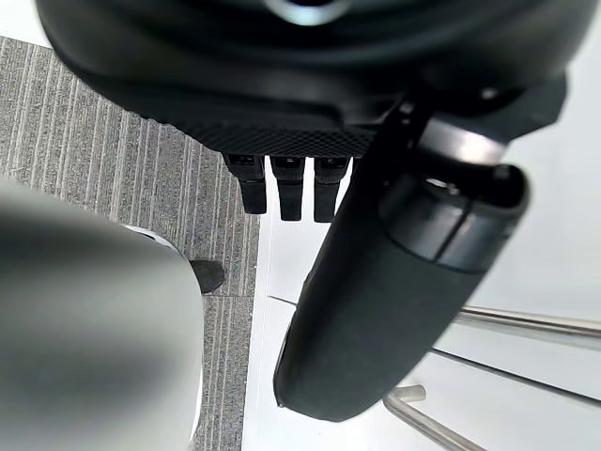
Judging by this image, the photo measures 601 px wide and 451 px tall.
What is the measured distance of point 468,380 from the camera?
0.522ft

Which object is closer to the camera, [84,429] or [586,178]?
[84,429]

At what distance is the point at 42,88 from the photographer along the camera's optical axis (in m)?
0.487

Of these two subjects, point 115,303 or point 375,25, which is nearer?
point 375,25

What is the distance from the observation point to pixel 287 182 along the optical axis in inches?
5.70

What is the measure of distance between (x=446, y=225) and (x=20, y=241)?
11.5 cm

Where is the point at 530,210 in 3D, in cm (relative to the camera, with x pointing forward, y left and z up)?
(13.5, -10.2, 1.4)

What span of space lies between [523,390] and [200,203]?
0.586 m

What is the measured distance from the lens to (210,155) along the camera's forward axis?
600mm

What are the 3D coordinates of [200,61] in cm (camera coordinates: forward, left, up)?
(4.5, 1.8, 2.8)

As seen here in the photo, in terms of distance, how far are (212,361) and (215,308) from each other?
107mm

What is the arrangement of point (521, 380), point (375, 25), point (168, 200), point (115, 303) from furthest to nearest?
point (168, 200) → point (521, 380) → point (115, 303) → point (375, 25)

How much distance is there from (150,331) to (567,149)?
7.68 inches

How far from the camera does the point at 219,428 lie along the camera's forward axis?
577 mm

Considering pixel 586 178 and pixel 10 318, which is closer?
pixel 10 318

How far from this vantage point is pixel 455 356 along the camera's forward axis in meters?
0.169

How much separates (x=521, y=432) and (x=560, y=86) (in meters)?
0.151

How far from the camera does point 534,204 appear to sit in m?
0.135

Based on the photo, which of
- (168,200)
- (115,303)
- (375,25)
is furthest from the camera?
(168,200)

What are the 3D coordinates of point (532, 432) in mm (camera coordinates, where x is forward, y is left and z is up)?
(127, -99, -88)

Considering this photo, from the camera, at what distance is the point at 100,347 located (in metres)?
0.091

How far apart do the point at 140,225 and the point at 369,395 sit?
596 millimetres

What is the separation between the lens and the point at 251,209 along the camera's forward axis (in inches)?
6.74
